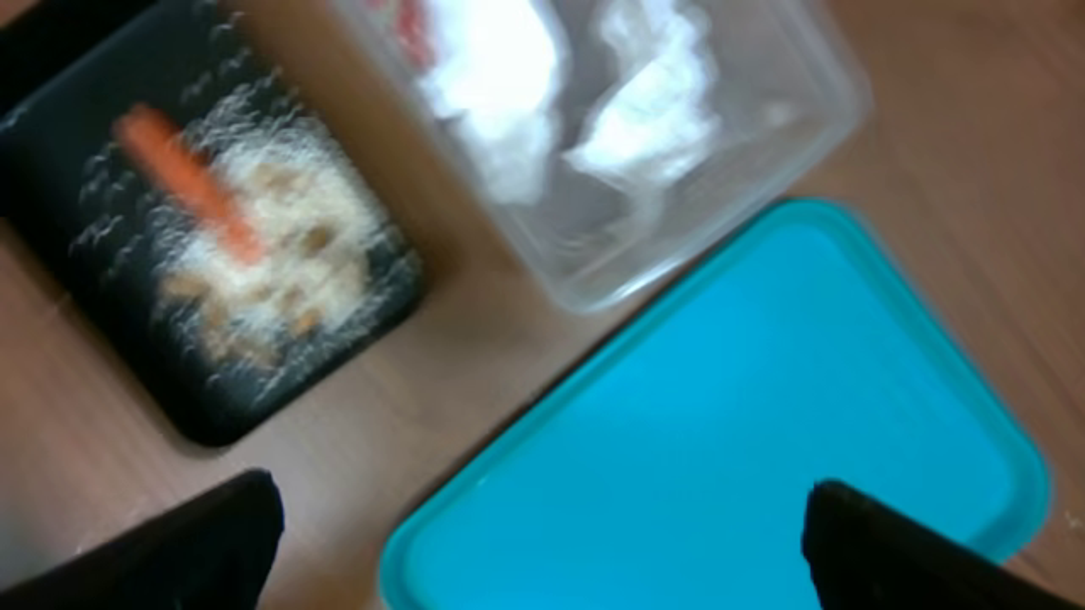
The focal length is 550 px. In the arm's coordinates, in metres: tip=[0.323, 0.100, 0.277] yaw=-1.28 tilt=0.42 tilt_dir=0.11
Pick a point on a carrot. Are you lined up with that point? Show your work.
Carrot: at (144, 129)
Going straight down, the gripper lands at: (510, 336)
Gap right in the image ≈ -0.231 m
Gap up in the image ≈ 0.130 m
Image right, in the arm's axes = (cos(yaw), sin(yaw)) = (cos(-1.28), sin(-1.28)) = (0.287, -0.958)
Image up, in the arm's axes = (-sin(yaw), cos(yaw)) = (0.958, 0.287)
Move = gap right × image right + gap up × image up = -0.231 × (0.287, -0.958) + 0.130 × (0.958, 0.287) = (0.058, 0.259) m
New position = tip + move = (0.323, 0.100) + (0.058, 0.259) = (0.381, 0.359) m
Distance to move = √(0.058² + 0.259²) = 0.265 m
Lined up (within 0.02 m)? 0.265 ≥ 0.02, so no
